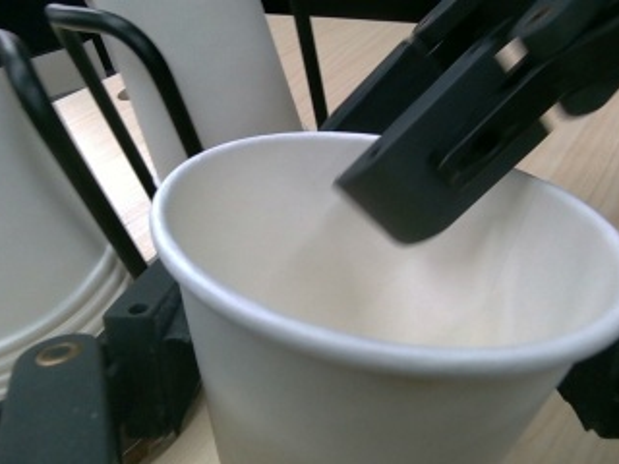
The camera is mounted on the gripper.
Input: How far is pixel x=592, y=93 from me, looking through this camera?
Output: The distance between the lens and pixel x=592, y=93 is 75 mm.
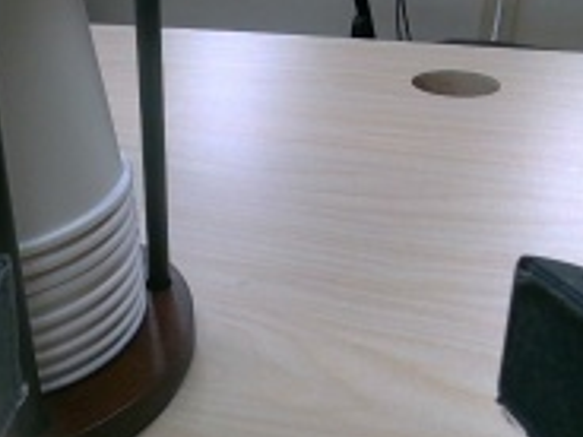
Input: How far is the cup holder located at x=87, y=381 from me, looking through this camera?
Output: The distance between the lens and the cup holder located at x=87, y=381 is 172 mm.
